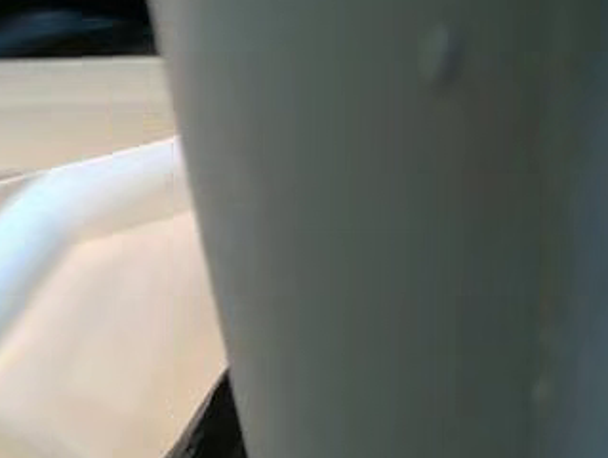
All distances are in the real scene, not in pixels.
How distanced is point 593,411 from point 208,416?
0.113 ft

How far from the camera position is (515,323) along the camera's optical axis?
0.048 meters

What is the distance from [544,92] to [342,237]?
0.017 meters

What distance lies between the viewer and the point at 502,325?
4.9 cm

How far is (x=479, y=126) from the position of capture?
4.4 centimetres

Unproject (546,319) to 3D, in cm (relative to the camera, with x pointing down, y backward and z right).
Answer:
(0.6, -4.8, 1.6)

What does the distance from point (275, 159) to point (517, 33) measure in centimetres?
2.0

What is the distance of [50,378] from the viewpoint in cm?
23.3

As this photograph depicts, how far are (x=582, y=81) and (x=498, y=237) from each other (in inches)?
0.42

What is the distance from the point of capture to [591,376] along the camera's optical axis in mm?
49

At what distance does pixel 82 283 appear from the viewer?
0.879ft

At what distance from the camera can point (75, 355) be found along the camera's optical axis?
0.242 m

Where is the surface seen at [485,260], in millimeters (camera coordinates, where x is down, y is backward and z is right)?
(2, -47, 12)

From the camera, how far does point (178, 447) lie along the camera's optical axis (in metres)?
0.070

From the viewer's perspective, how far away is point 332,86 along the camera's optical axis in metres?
0.049

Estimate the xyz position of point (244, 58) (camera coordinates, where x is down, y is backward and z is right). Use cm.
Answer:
(-1.1, -5.3, -0.4)

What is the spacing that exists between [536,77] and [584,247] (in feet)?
0.036
